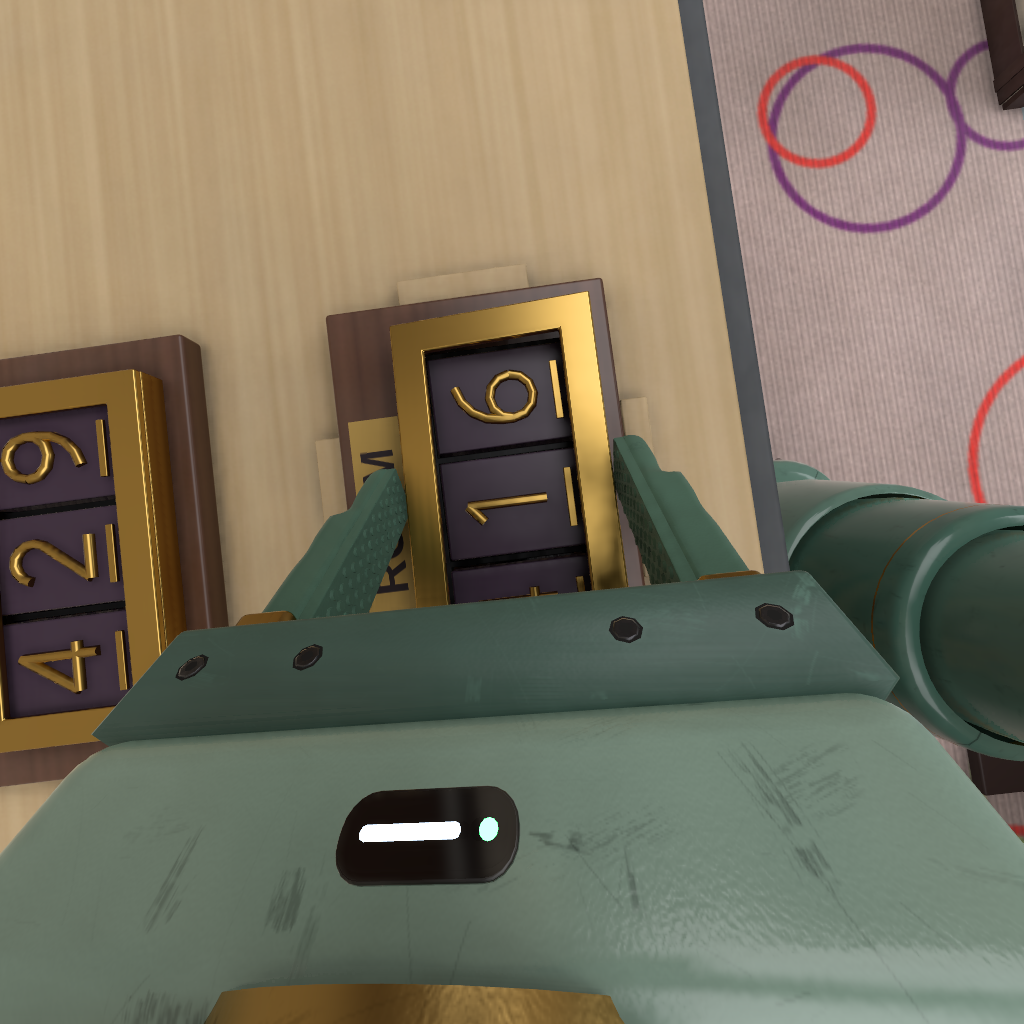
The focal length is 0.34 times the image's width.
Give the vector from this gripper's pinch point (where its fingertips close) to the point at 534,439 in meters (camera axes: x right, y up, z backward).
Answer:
(0.012, 0.016, -0.010)

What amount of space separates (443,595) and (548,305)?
119mm

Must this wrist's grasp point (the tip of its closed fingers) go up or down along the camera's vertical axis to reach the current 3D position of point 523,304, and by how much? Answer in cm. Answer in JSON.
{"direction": "up", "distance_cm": 6.7}

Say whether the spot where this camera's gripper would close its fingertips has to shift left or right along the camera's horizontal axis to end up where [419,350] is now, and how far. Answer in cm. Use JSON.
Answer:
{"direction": "left", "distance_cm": 3.4}

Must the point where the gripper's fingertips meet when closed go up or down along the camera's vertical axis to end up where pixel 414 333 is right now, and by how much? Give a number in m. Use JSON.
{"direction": "up", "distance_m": 0.058}

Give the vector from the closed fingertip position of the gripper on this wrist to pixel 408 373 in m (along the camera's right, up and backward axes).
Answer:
(-0.039, 0.041, -0.006)

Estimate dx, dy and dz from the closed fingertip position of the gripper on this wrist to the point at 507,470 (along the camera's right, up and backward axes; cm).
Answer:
(0.1, 0.3, -1.0)

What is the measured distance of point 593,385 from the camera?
0.489 ft

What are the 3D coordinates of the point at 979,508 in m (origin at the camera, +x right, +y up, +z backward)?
(0.458, 0.003, -0.387)

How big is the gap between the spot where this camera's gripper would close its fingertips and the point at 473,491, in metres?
0.017

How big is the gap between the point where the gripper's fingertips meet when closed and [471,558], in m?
0.039

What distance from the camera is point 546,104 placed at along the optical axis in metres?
0.189

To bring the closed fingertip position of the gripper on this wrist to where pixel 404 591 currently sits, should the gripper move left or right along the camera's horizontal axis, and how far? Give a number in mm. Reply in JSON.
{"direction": "left", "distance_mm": 44}

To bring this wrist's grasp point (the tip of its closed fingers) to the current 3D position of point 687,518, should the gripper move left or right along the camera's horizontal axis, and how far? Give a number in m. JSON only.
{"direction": "right", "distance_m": 0.045}

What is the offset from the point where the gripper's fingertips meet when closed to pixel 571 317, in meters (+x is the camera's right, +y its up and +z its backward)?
(0.025, 0.061, 0.001)

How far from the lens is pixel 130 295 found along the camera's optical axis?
191 mm

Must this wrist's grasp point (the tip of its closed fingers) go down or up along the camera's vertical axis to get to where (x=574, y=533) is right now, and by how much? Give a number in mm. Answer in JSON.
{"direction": "down", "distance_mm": 23}

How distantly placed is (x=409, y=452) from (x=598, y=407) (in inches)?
2.95

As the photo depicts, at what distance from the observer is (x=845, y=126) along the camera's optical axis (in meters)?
1.067

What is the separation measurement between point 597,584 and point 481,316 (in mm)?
113
